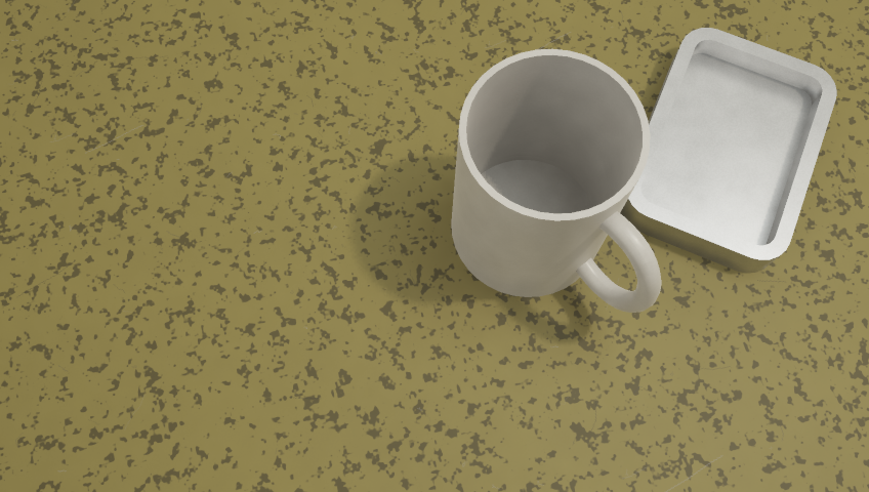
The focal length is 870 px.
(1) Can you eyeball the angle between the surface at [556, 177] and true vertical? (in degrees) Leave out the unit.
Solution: 90
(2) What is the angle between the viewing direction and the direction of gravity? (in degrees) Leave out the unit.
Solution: 20
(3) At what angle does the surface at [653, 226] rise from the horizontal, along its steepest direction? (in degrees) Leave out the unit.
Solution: 90
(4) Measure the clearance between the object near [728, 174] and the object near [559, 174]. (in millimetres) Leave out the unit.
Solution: 11
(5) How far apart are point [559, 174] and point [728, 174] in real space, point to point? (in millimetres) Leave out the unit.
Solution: 88
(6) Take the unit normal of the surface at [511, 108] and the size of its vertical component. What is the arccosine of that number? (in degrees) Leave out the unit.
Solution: 90
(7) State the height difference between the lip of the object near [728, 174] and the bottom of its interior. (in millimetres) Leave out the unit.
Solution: 13
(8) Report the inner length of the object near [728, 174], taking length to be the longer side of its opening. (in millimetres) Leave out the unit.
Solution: 104
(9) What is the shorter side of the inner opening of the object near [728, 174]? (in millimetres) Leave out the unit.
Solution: 70
